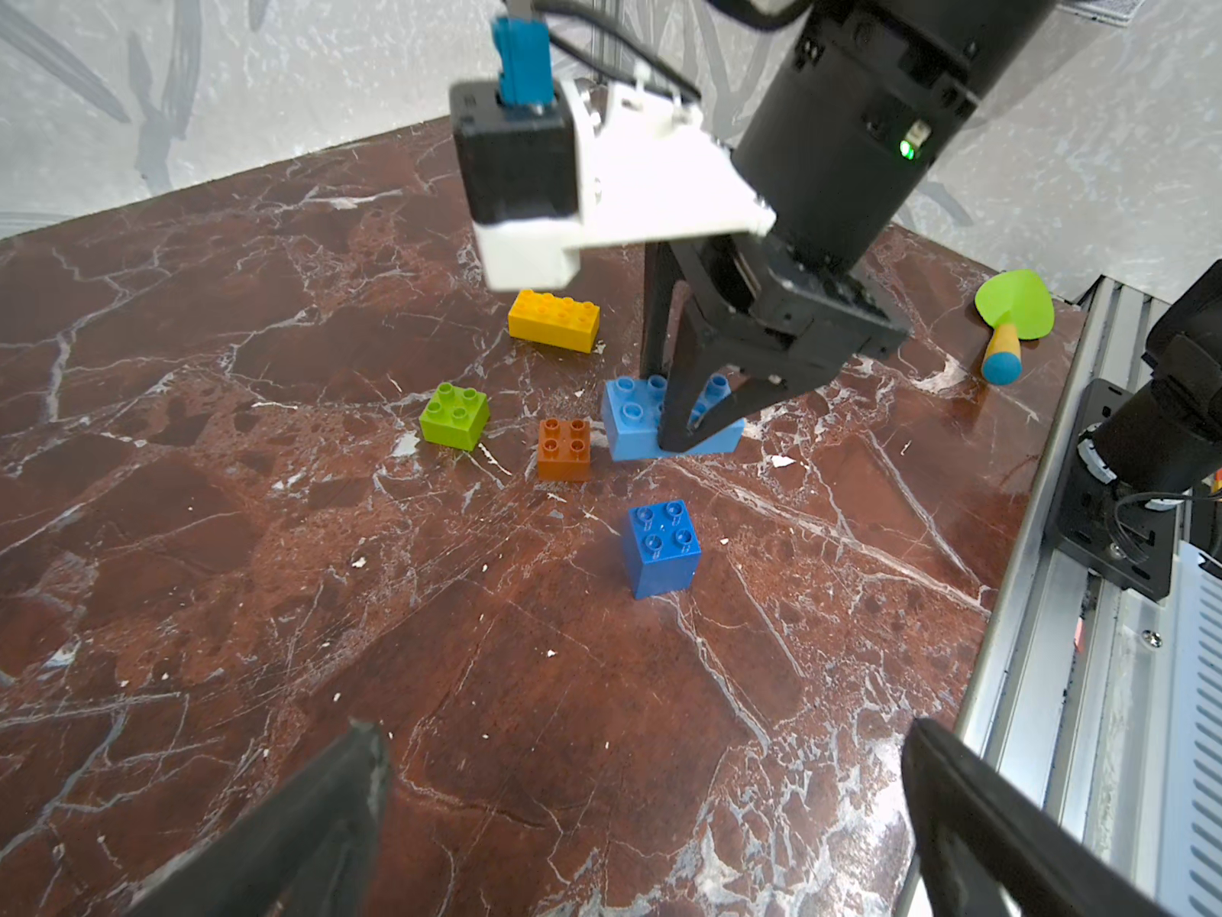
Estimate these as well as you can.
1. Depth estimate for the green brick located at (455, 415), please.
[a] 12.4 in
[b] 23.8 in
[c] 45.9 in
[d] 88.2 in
a
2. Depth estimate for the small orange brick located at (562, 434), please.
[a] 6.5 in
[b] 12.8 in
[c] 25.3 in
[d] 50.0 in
b
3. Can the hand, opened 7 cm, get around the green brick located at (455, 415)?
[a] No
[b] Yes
b
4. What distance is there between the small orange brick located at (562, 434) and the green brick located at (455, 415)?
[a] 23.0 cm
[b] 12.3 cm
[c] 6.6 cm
c
